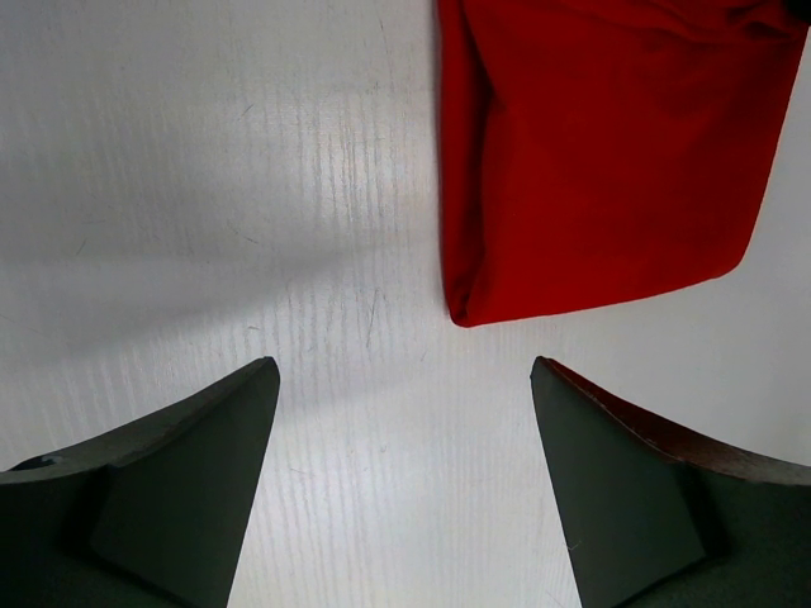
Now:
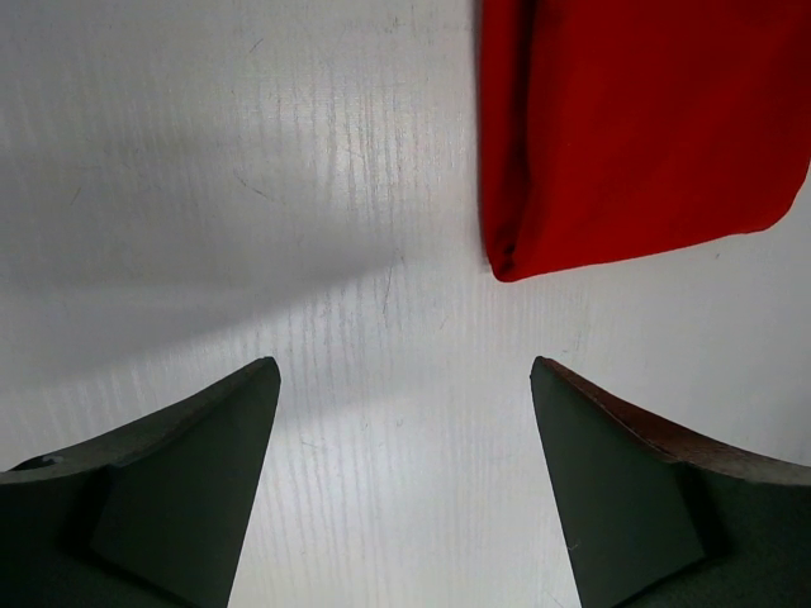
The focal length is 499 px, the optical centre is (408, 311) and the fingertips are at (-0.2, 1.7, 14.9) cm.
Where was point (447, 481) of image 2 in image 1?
[430, 504]
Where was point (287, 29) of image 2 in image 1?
[276, 94]
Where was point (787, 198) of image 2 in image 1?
[736, 255]
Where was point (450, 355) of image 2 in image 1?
[431, 383]
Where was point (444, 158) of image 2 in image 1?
[421, 206]
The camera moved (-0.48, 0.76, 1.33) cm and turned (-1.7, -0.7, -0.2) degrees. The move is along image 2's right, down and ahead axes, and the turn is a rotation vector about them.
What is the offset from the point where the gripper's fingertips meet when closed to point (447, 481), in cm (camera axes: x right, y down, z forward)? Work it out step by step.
Same point in image 1: (430, 504)
Lens distortion: small
Corrected for the turn = (430, 504) rotated by (1.7, 0.7, 0.2) degrees = (435, 487)
Parallax in x = 435 - 447 = -12 px
Pixels from centre = 435 - 408 = 27 px
Depth = (focal length × move right - pixels from centre × move ahead) / parallax = (499 × (-0.48) - 27 × 1.33) / (-12) = (-239.52 - 35.91) / (-12) = -275.43 / (-12) = 23.0 cm
Right of the camera = (x - centre x) × depth / focal length = (447 - 408) × 23.0 / 499 = 1.8 cm
Down from the camera = (y - centre y) × depth / focal length = (481 - 311) × 23.0 / 499 = 7.8 cm
From the fingertips = (right, down, depth) - fingertips = (1.8, 7.8, 23.0) - (-0.2, 1.7, 14.9) = (2.0, 6.1, 8.1) cm
Would closing now pinch that exact spot? no
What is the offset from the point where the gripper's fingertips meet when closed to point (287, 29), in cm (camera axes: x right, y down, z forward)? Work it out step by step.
Same point in image 1: (276, 94)
Lens distortion: small
Corrected for the turn = (276, 94) rotated by (1.7, 0.7, 0.2) degrees = (282, 76)
Parallax in y = 76 - 29 = 47 px
Pixels from centre = 76 - 311 = -235 px
Depth = (focal length × move down - pixels from centre × move ahead) / parallax = (499 × 0.76 - (-235) × 1.33) / 47 = (379.24 - (-312.55)) / 47 = 691.79 / 47 = 14.7 cm
Right of the camera = (x - centre x) × depth / focal length = (287 - 408) × 14.7 / 499 = -3.6 cm
Down from the camera = (y - centre y) × depth / focal length = (29 - 311) × 14.7 / 499 = -8.3 cm
From the fingertips = (right, down, depth) - fingertips = (-3.6, -8.3, 14.7) - (-0.2, 1.7, 14.9) = (-3.4, -10.0, -0.2) cm
Would closing now pinch that exact spot? no
